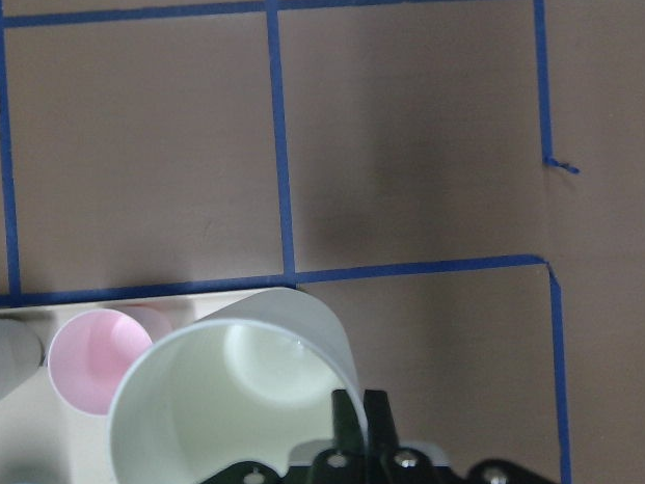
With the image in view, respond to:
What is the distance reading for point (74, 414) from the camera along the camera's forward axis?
42.1cm

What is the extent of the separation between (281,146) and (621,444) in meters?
0.41

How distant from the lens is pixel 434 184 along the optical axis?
0.43m

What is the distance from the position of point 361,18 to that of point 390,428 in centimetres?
39.0

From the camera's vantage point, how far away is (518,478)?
10.3 centimetres

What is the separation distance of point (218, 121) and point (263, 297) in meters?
0.26

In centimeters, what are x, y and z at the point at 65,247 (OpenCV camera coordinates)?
(-22.4, 0.5, 42.4)

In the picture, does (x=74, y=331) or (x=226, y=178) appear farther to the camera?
(x=226, y=178)

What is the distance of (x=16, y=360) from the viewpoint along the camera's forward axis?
0.38 metres

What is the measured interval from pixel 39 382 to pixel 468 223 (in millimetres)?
402

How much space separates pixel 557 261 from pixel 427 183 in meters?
0.14

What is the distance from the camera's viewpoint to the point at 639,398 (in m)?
0.44

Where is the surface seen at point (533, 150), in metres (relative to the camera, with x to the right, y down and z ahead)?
(0.191, -0.083, 0.434)

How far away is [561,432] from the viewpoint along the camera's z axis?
1.433 ft

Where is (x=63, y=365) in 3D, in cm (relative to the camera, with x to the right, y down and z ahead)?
(-18.7, 8.9, 34.9)

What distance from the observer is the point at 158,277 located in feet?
1.40

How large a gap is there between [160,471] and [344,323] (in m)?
0.28

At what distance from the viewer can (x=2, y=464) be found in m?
0.42

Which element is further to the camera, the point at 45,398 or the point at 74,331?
the point at 45,398

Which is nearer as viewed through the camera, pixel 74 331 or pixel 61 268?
pixel 74 331

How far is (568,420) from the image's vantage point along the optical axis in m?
0.44
